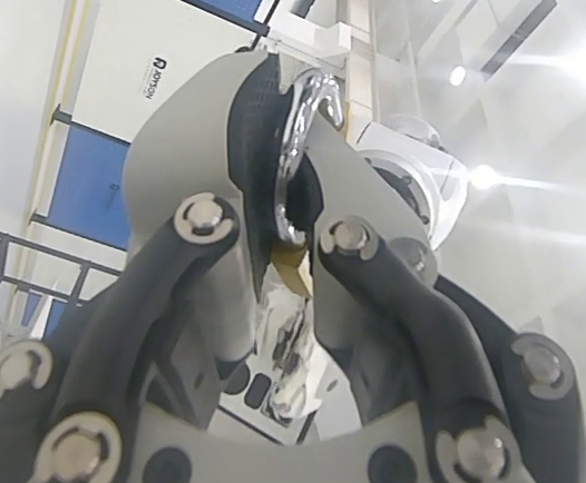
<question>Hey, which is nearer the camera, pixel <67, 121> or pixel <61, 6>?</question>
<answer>Pixel <61, 6>.</answer>
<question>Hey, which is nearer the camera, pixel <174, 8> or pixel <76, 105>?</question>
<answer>Pixel <174, 8>.</answer>
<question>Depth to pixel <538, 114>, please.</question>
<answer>4.92 metres.</answer>
